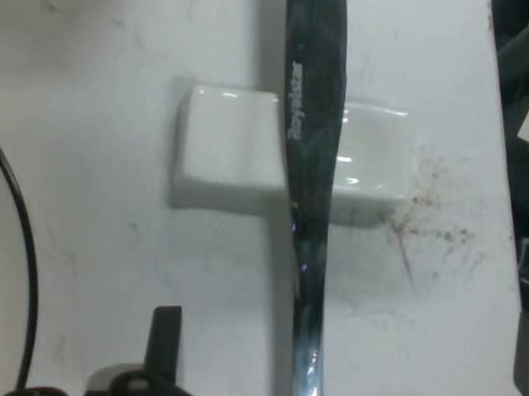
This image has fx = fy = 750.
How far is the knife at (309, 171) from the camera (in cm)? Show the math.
Real size ~ 1.4 cm
Opposite edges: (285, 171), (334, 172)
Size in the image = sqrt((334 - 285)**2 + (172 - 171)**2) = 49 px
Depth = focal length * real size / size in the image = 750 * 1.4 / 49 = 21.4 cm
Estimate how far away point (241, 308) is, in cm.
23.3
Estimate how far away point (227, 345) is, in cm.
23.1
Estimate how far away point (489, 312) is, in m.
0.239
